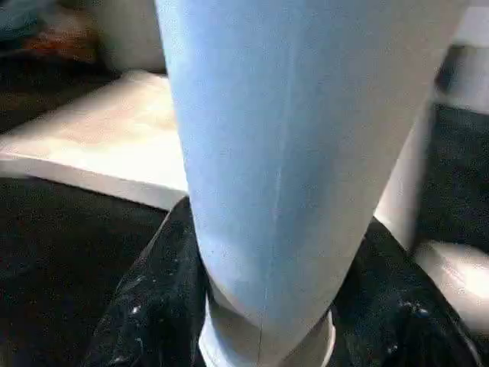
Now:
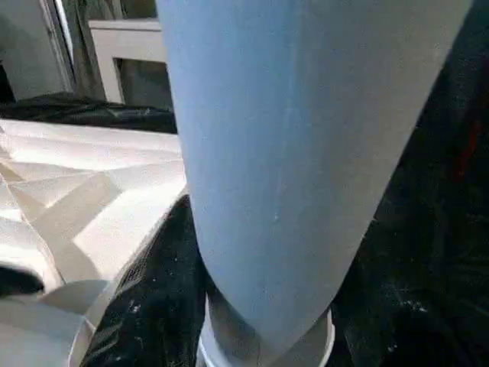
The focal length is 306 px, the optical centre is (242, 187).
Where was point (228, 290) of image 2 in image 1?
moved
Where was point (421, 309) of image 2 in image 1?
on the gripper
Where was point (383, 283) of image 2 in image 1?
on the gripper
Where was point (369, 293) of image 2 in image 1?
on the gripper
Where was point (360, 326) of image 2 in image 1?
on the gripper
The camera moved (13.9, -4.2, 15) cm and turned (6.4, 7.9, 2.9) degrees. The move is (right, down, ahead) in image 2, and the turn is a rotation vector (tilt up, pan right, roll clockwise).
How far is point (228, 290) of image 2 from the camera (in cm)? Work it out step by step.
Same point in image 1: it moved, so can't triangulate
Estimated depth ~ 7.2 cm
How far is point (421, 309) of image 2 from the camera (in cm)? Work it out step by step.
Same point in image 1: it moves with the camera, so can't triangulate
Estimated depth ~ 5.7 cm
